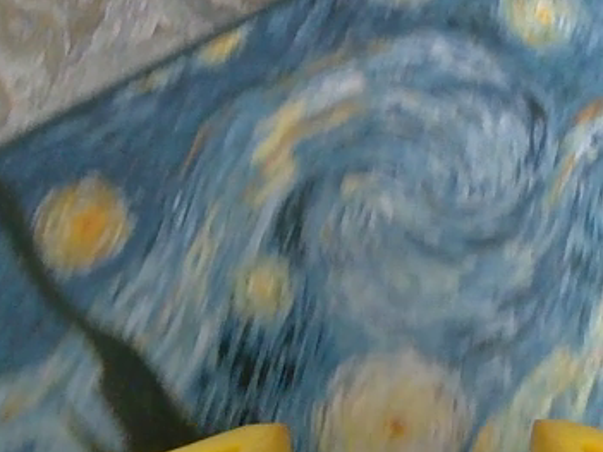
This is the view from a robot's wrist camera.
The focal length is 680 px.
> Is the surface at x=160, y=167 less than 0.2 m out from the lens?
yes
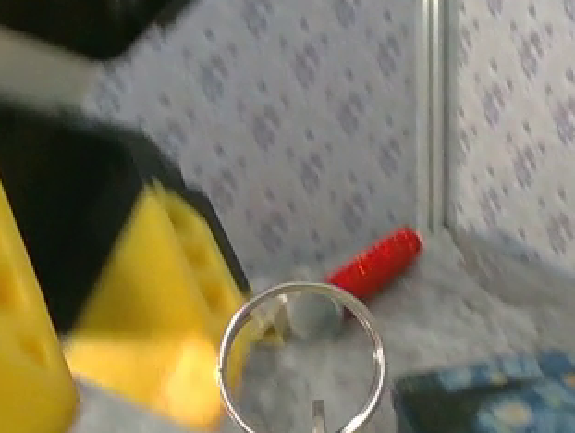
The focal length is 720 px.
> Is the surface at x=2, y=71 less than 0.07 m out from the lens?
no
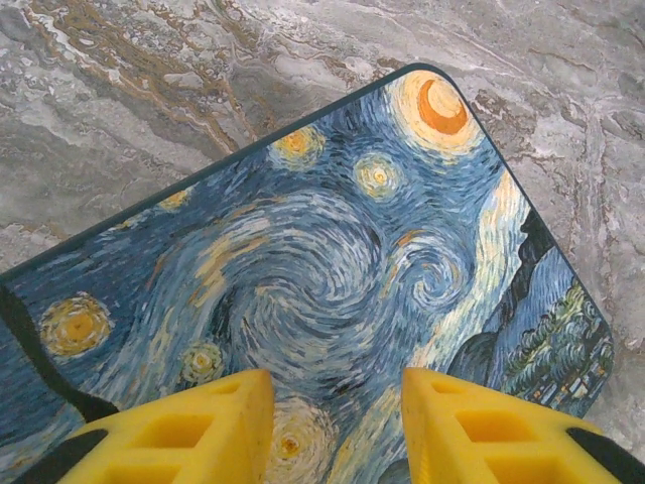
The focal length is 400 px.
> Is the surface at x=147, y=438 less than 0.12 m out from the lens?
yes
